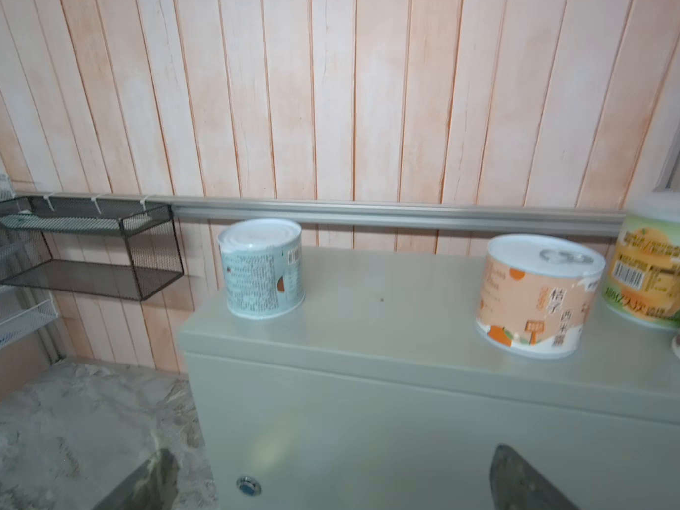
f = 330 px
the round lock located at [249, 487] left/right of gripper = Left.
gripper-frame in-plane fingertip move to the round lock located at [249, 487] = Left: 0.08 m, then down: 0.25 m.
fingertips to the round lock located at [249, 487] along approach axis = 0.15 m.
